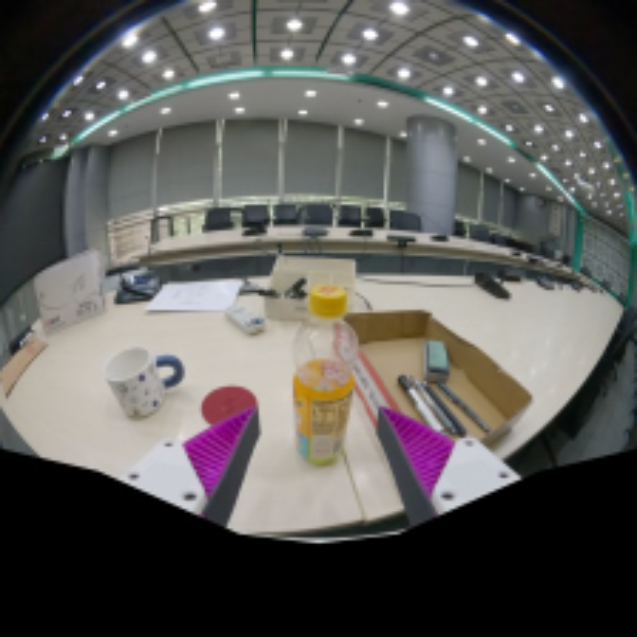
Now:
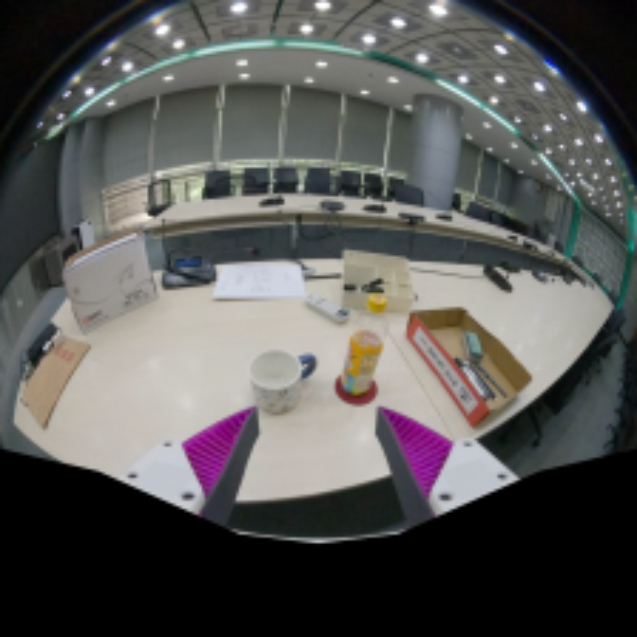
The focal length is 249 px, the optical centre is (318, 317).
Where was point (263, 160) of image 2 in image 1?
[263, 197]
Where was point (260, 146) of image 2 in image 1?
[259, 183]
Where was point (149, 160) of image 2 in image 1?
[152, 195]
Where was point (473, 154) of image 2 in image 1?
[474, 178]
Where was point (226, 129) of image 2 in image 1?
[225, 165]
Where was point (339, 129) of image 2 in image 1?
[337, 162]
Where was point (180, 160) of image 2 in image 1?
[182, 196]
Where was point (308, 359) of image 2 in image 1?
[170, 361]
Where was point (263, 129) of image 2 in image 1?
[261, 165]
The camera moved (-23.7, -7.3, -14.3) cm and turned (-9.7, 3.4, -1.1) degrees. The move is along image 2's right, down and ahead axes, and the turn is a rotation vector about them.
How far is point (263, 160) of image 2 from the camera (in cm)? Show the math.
Match in image 1: (263, 197)
Lens distortion: too large to triangulate
Estimated depth ≈ 437.9 cm
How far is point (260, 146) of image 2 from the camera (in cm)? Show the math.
Match in image 1: (259, 183)
Lens distortion: too large to triangulate
Estimated depth ≈ 416.2 cm
